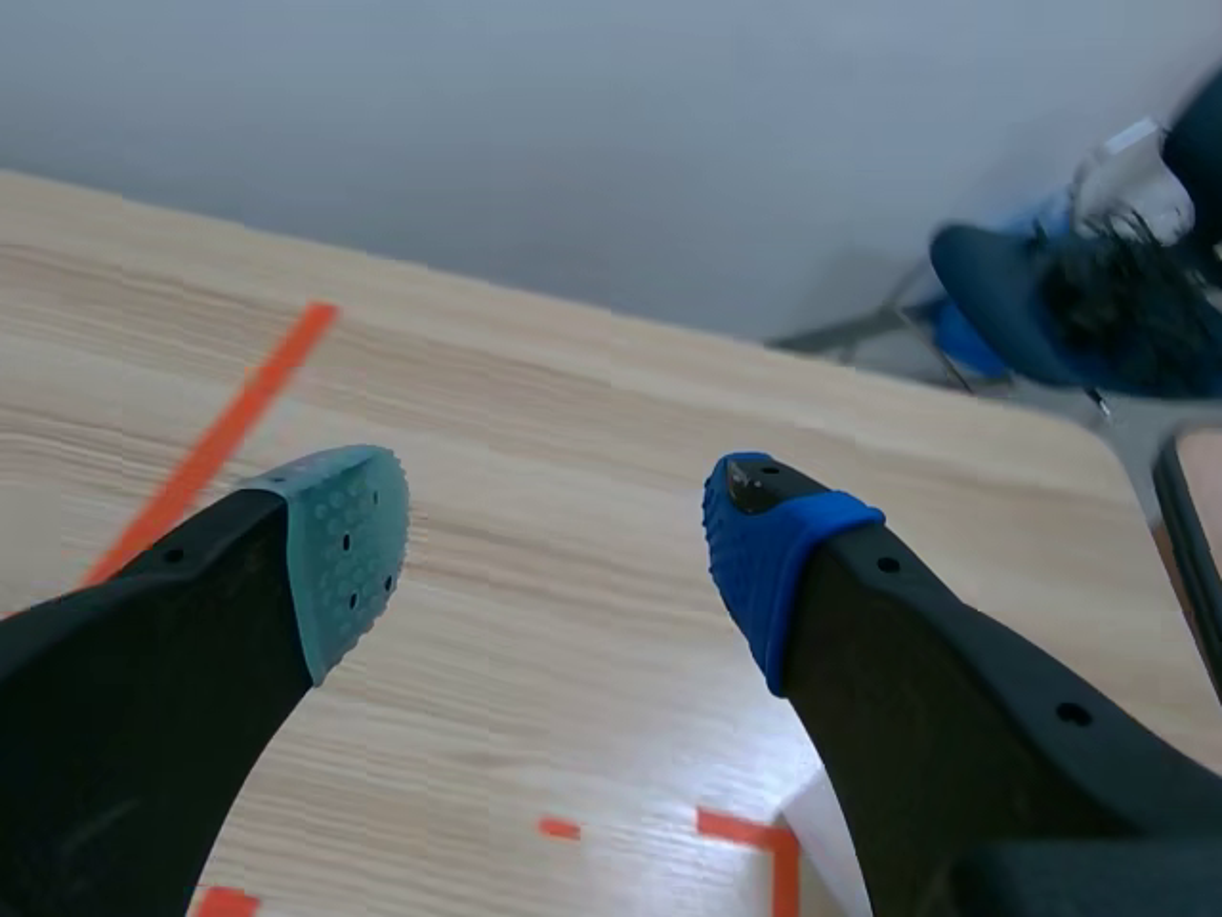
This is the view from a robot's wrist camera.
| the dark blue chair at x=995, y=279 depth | 52.9 inches. |
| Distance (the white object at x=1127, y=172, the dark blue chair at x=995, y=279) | 18.0 inches. |
